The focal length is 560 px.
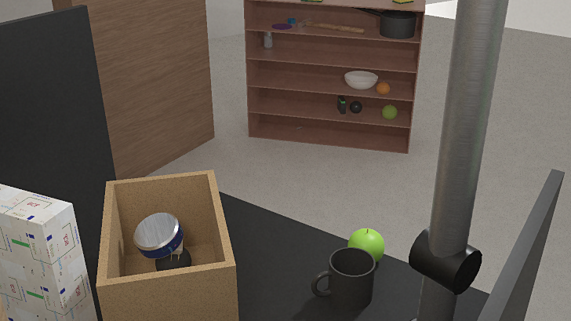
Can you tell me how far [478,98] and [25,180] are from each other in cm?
111.1

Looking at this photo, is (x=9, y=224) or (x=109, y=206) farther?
(x=109, y=206)

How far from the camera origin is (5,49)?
1238mm

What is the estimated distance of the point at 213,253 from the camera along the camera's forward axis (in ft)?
3.747

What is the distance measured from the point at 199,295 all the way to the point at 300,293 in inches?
9.60

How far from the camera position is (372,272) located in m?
0.978

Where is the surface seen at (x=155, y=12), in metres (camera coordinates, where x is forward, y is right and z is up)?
(2.401, -0.549, 0.628)

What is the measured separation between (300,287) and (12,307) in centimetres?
48.0

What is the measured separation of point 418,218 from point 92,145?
53.92 inches

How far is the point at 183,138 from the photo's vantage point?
2.773 m

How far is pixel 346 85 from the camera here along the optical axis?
284.3cm

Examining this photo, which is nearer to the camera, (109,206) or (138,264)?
(109,206)

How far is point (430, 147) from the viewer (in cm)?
288.6

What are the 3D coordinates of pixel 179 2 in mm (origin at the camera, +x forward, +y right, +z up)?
(2499, -469, 697)

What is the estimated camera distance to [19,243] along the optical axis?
0.790 meters

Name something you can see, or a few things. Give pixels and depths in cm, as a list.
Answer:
- box (34,264): 79.8 cm
- can (158,235): 100.8 cm
- mug (347,286): 97.4 cm

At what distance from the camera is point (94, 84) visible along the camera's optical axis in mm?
1456
